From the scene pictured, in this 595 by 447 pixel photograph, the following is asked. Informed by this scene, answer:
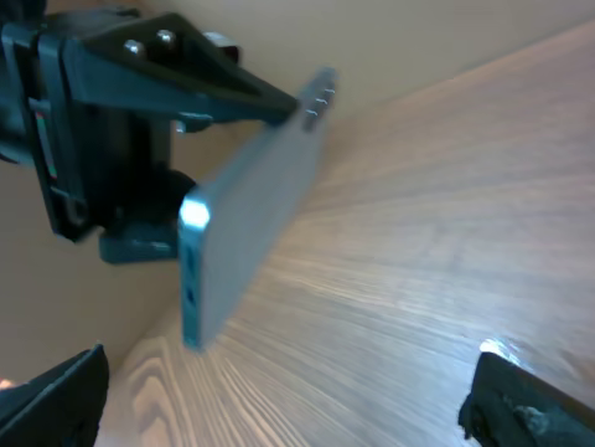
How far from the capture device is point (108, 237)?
0.620ft

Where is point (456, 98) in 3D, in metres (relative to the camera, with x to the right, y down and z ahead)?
(0.213, -0.167, 0.539)

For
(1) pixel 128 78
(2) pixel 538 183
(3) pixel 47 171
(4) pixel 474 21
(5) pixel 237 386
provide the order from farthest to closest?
(4) pixel 474 21
(5) pixel 237 386
(2) pixel 538 183
(3) pixel 47 171
(1) pixel 128 78

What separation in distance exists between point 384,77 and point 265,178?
0.600 meters

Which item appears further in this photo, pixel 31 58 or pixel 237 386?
pixel 237 386

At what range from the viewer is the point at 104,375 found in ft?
0.307

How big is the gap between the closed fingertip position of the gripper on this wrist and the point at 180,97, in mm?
99

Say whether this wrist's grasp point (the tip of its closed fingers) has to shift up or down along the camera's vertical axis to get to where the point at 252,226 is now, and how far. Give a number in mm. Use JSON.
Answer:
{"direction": "up", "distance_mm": 34}

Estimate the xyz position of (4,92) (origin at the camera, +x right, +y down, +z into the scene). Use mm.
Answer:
(-123, -55, 164)

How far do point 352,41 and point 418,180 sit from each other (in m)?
0.312

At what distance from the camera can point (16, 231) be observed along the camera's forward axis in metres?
0.735

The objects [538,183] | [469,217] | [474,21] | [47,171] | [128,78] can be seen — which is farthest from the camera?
[474,21]

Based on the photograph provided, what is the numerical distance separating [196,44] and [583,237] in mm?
264

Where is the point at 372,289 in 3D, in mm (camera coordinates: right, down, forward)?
(72, 64, 390)

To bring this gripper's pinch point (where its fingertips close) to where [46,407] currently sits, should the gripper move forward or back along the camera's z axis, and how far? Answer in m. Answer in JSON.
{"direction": "back", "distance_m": 0.024}

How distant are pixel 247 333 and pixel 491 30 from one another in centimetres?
49.3

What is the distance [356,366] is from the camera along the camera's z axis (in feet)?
1.097

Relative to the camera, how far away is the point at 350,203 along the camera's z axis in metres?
0.559

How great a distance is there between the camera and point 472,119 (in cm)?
46.9

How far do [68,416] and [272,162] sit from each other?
9.9cm

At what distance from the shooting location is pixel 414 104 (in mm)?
626

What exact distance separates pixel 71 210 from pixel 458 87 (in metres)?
0.531

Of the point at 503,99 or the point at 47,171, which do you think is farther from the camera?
the point at 503,99

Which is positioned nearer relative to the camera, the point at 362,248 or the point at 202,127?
the point at 202,127

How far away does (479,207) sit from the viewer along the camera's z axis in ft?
1.177

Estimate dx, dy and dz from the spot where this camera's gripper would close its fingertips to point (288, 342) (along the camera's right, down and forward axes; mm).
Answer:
(-8, 93, 338)

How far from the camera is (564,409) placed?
0.218ft
